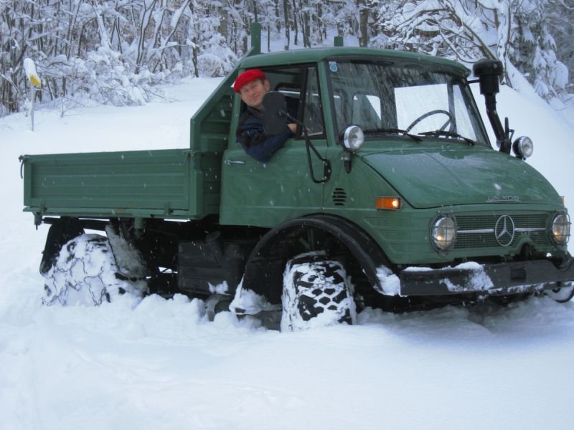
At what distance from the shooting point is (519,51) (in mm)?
21547

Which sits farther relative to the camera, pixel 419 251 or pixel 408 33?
pixel 408 33

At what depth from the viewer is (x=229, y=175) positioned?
6.32 meters

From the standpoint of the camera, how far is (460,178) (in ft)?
17.0

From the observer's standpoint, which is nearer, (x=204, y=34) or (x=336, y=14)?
(x=204, y=34)

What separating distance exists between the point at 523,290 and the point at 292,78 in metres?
2.35

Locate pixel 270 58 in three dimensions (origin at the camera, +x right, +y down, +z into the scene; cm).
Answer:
(-13, -125, 608)

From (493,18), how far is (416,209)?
14.6m

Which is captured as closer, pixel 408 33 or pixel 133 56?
pixel 408 33

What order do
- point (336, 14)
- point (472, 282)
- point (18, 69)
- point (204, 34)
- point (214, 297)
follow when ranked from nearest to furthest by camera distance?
point (472, 282), point (214, 297), point (18, 69), point (204, 34), point (336, 14)

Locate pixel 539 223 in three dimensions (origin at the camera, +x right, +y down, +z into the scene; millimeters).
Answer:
(1800, 59, 5438)

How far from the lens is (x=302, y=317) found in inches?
207

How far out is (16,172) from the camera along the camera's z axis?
14.6 metres

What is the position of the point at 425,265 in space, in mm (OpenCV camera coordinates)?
(912, 334, 5031)

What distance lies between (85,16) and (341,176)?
817 inches

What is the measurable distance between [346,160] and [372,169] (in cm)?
22

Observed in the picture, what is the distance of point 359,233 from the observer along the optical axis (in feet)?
16.8

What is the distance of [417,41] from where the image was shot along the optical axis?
795 inches

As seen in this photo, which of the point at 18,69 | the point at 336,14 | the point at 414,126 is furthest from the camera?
the point at 336,14

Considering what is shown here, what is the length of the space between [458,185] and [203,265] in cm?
254

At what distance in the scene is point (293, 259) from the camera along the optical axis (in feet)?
18.6

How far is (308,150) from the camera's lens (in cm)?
549

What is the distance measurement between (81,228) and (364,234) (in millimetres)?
4111
